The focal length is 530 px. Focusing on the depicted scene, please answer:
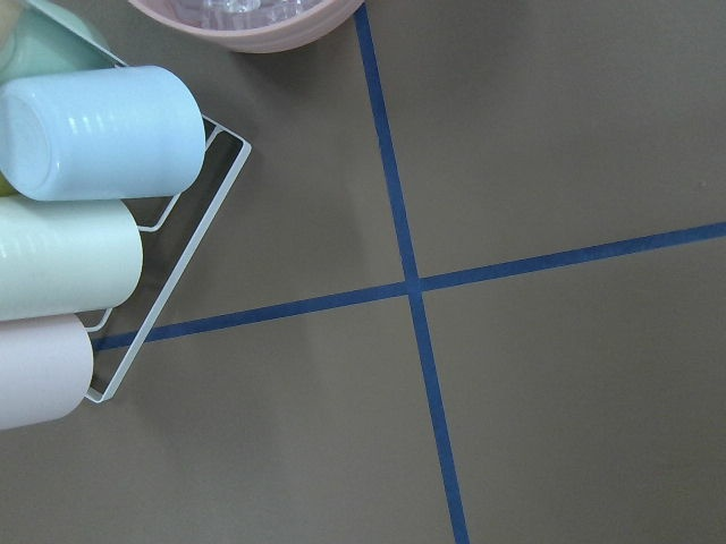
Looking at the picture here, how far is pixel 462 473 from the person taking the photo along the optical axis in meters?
0.38

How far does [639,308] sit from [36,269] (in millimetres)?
366

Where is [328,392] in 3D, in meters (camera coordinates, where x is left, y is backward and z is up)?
(0.026, -0.385, -0.086)

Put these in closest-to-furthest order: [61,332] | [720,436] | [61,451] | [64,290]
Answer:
[64,290] → [61,332] → [720,436] → [61,451]

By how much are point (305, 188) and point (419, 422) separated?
0.19 meters

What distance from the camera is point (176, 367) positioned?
0.40m

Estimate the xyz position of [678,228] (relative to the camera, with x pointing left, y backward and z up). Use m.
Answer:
(-0.215, -0.359, 0.032)

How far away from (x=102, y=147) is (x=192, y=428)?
0.738 feet

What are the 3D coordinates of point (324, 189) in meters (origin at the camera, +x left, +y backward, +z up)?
(0.028, -0.386, 0.063)

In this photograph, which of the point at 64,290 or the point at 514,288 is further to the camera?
the point at 514,288

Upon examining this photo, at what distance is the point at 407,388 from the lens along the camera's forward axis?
1.244 feet

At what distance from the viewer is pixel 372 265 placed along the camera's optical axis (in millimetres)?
382

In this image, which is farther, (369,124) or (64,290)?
(369,124)

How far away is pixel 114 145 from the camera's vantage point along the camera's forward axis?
26.4 centimetres

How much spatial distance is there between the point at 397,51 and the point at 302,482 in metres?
0.32

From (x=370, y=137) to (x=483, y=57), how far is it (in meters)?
0.10

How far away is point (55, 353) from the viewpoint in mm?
291

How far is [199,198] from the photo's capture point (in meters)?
0.39

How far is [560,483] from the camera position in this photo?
0.37 m

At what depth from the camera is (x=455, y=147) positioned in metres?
0.38

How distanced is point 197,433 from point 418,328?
0.601 ft

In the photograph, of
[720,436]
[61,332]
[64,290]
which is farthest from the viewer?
[720,436]
